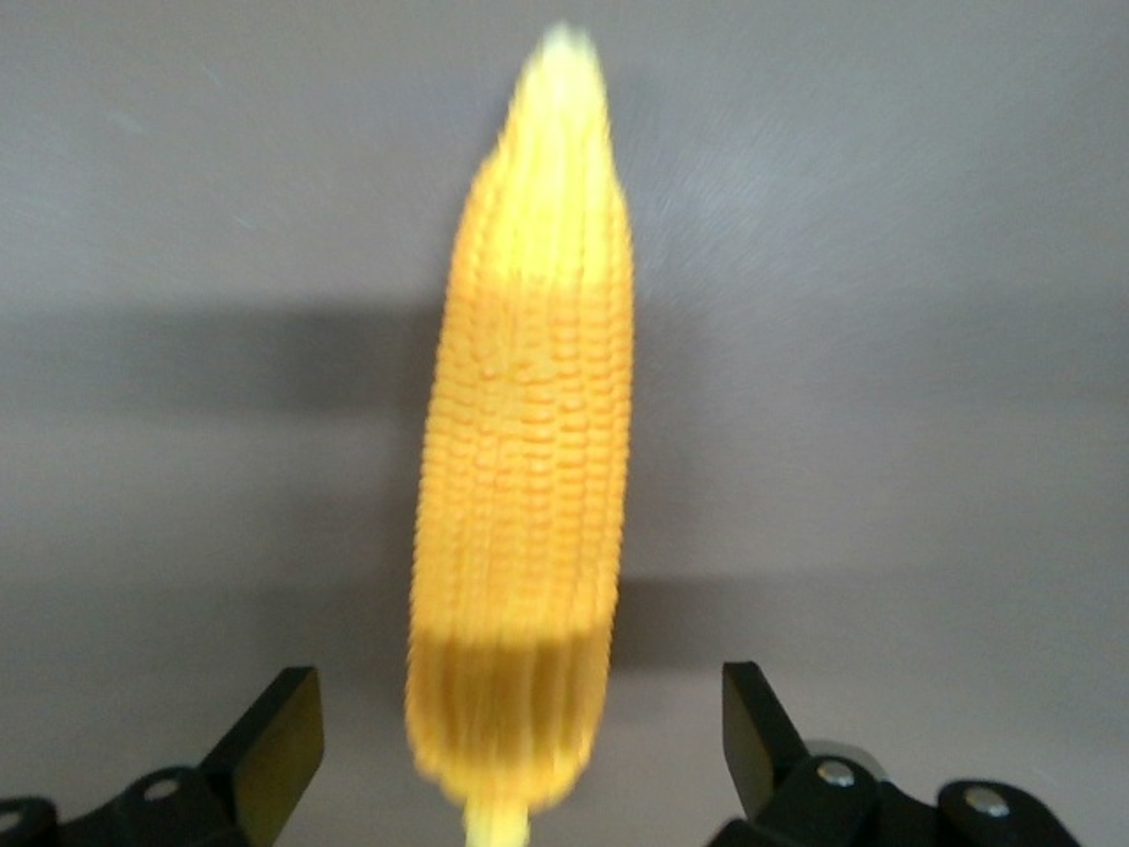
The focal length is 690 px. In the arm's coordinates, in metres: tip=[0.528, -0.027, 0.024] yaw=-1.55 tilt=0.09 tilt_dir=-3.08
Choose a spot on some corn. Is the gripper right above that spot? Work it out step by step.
Corn: pixel (519, 521)
Going straight down, the gripper lands at: (524, 674)
Offset right in the image ~ 0.000 m
Offset up in the image ~ 0.041 m
Image right, in the arm's axes = (cos(yaw), sin(yaw)) = (cos(-1.55), sin(-1.55)) = (0.021, -1.000)
Image up, in the arm's axes = (-sin(yaw), cos(yaw)) = (1.000, 0.021)
Move = offset right * image right + offset up * image up = 0.000 * (0.021, -1.000) + 0.041 * (1.000, 0.021) = (0.041, 0.001) m
New position = tip + move = (0.528, -0.027) + (0.041, 0.001) = (0.569, -0.026) m
Length of the move = sqrt(0.041**2 + 0.001**2) = 0.041 m
Lined up (within 0.02 m)? 0.041 >= 0.02, so no
